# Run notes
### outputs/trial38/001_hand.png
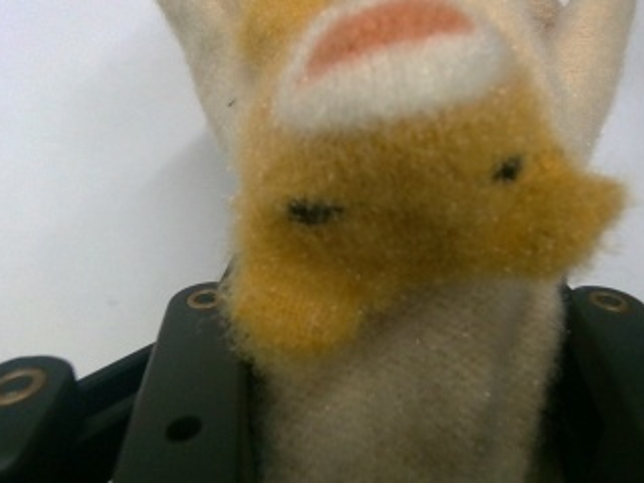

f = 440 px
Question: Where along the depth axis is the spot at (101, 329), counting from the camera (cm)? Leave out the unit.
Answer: 15.7

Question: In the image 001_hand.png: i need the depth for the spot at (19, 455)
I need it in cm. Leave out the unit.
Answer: 5.3

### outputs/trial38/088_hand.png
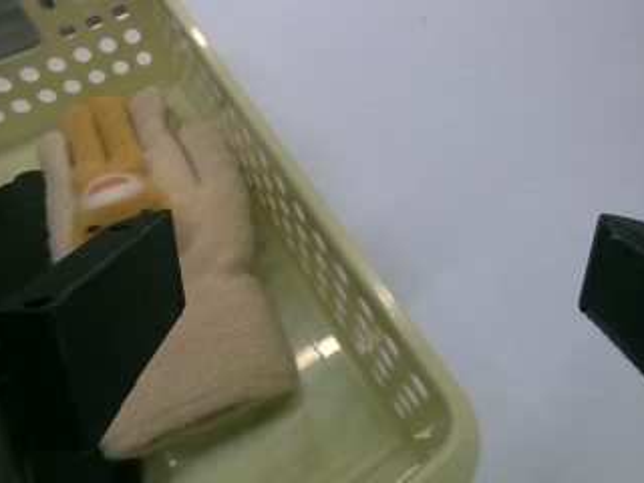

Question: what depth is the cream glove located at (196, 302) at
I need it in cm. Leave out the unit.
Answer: 17.7

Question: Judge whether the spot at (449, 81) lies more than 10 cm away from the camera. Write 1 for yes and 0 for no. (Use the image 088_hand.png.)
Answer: 1

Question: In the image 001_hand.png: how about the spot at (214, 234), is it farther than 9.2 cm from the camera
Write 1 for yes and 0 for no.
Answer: 1

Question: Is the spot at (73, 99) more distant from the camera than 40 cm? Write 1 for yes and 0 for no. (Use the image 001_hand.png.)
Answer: 0

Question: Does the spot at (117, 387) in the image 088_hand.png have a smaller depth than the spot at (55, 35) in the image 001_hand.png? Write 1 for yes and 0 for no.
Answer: 1

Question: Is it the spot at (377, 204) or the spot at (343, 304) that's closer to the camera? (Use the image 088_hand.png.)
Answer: spot at (343, 304)

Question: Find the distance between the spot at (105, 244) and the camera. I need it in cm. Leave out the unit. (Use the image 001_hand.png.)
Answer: 16.5

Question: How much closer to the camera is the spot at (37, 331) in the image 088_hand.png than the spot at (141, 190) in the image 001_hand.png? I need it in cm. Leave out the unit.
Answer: 10.7

